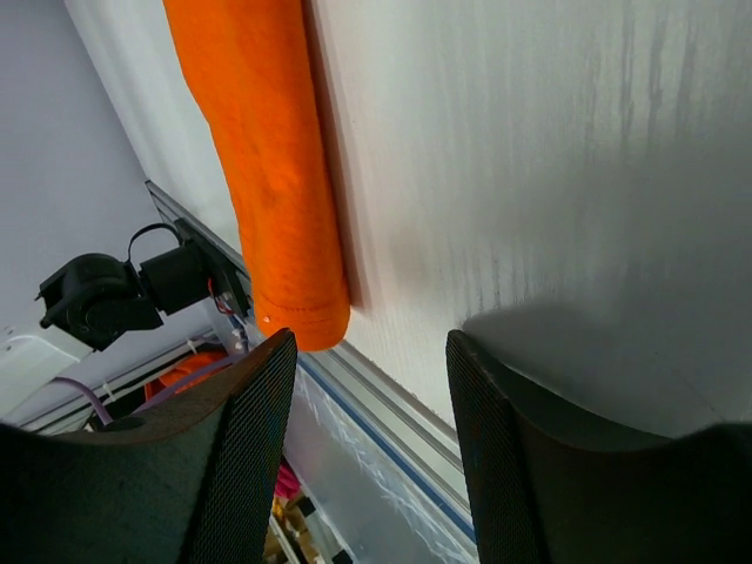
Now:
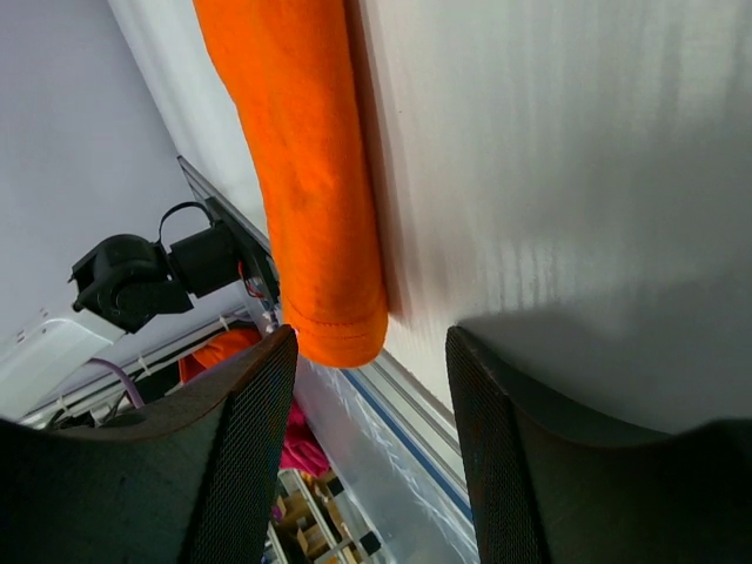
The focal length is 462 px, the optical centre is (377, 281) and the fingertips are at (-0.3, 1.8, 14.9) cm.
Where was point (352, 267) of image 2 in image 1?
[317, 256]
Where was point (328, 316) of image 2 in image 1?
[296, 302]
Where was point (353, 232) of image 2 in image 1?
[317, 224]
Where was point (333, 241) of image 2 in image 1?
[300, 232]
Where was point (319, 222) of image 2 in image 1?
[287, 216]
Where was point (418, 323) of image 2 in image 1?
[377, 312]
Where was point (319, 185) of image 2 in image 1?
[287, 183]
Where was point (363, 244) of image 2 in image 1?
[326, 237]
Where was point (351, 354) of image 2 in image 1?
[317, 337]
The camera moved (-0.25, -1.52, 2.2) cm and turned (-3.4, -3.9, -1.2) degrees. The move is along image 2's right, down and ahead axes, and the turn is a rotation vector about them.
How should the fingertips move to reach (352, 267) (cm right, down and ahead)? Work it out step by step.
In image 1: (317, 256)
Lens distortion: small
With the camera's turn undone = (317, 256) rotated by (3.4, 3.9, 1.2) degrees = (349, 228)
Parallax in y = 228 - 267 = -39 px
Pixels from centre = 228 - 281 = -53 px
Depth = (focal length · move down - pixels from centre · move ahead) / parallax = (462 · (-1.52) - (-53) · 2.2) / (-39) = (-702.24 - (-116.6)) / (-39) = -585.64 / (-39) = 15.0 cm
Right of the camera = (x - centre x) · depth / focal length = (352 - 377) · 15.0 / 462 = -0.8 cm
Down from the camera = (y - centre y) · depth / focal length = (267 - 281) · 15.0 / 462 = -0.5 cm
Offset = (right, down, depth) - fingertips = (-0.8, -0.5, 15.0) - (-0.3, 1.8, 14.9) = (-0.5, -2.3, 0.1) cm
Would closing now pinch that exact spot? no
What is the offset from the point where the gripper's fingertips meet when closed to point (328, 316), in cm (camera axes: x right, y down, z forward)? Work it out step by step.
In image 1: (296, 302)
Lens distortion: small
With the camera's turn undone = (296, 302) rotated by (3.4, 3.9, 1.2) degrees = (328, 273)
Parallax in y = 273 - 316 = -43 px
Pixels from centre = 273 - 281 = -8 px
Depth = (focal length · move down - pixels from centre · move ahead) / parallax = (462 · (-1.52) - (-8) · 2.2) / (-43) = (-702.24 - (-17.6)) / (-43) = -684.64 / (-43) = 15.9 cm
Right of the camera = (x - centre x) · depth / focal length = (328 - 377) · 15.9 / 462 = -1.7 cm
Down from the camera = (y - centre y) · depth / focal length = (316 - 281) · 15.9 / 462 = 1.2 cm
Offset = (right, down, depth) - fingertips = (-1.7, 1.2, 15.9) - (-0.3, 1.8, 14.9) = (-1.4, -0.6, 1.0) cm
Would closing now pinch that exact spot? maybe
